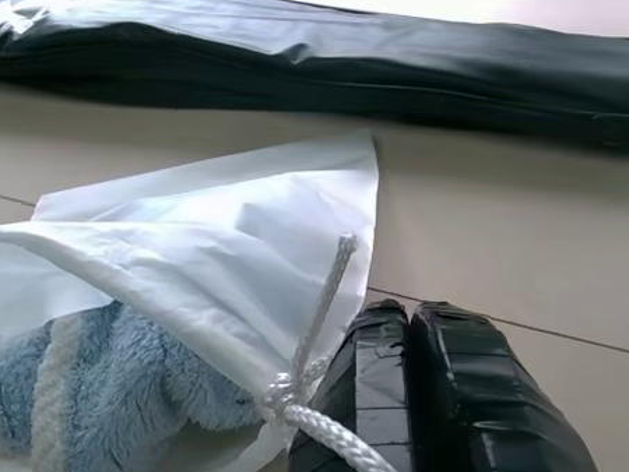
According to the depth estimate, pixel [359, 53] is 34.2 cm from the camera.
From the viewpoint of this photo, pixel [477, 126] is 31.7 cm away.
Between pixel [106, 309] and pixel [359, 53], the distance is 24.6 cm.
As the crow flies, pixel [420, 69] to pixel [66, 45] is 25.2 cm.
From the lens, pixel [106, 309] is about 14.8 cm away.
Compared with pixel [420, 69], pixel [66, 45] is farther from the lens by 8.8 cm.
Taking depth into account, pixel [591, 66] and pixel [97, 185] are 28.5 cm apart.
